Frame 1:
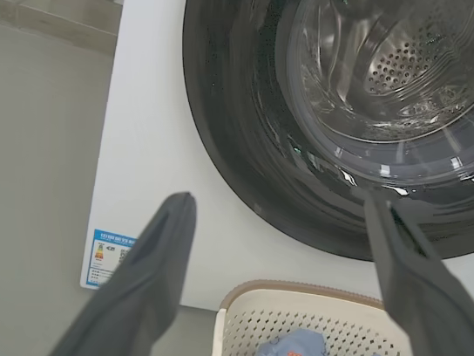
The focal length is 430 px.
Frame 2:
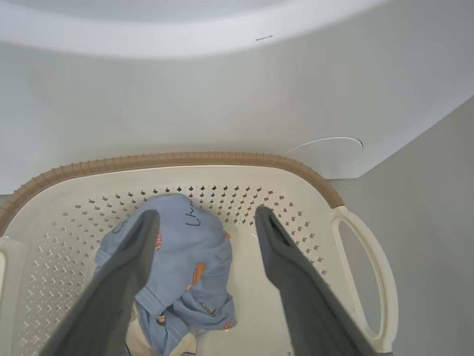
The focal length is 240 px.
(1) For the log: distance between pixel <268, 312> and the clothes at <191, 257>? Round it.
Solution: 13 cm.
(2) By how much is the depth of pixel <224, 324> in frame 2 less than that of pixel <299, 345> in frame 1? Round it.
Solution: 28 cm.
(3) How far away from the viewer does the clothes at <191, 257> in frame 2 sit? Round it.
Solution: 23 cm.
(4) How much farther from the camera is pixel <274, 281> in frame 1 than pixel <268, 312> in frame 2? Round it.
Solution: 25 cm.
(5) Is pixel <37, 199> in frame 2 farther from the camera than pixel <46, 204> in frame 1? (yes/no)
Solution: No.
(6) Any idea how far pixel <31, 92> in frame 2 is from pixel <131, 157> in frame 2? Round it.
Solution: 8 cm.
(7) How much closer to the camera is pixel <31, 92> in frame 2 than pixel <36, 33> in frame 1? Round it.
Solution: 98 cm.
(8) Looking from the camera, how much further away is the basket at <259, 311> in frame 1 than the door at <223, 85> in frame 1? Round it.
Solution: 17 cm.
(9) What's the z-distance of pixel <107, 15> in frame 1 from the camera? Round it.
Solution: 109 cm.
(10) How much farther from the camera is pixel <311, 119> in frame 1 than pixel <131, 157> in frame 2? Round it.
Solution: 25 cm.
